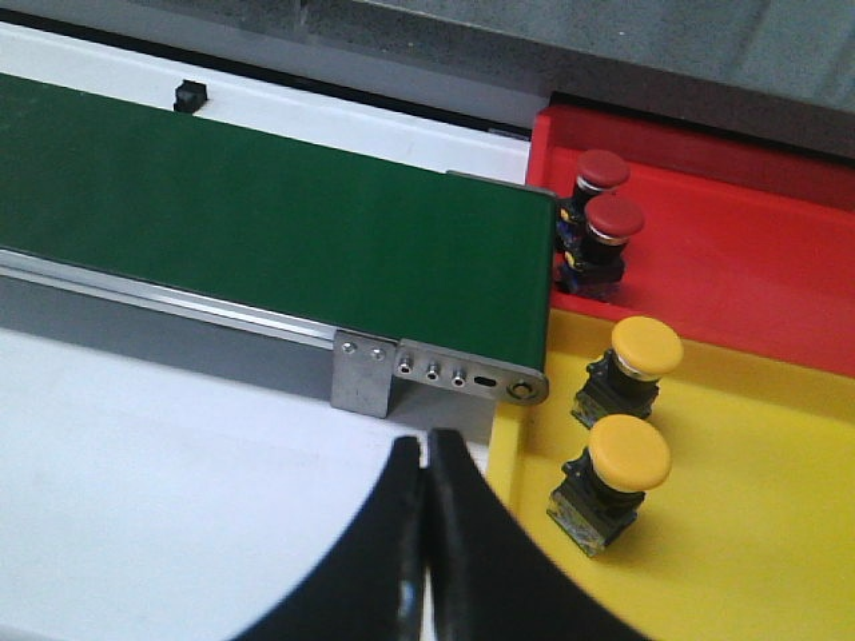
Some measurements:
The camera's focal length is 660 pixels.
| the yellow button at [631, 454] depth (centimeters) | 30 |
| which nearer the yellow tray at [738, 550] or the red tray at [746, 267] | yellow tray |
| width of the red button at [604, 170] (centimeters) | 3 |
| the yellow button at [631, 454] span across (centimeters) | 4 |
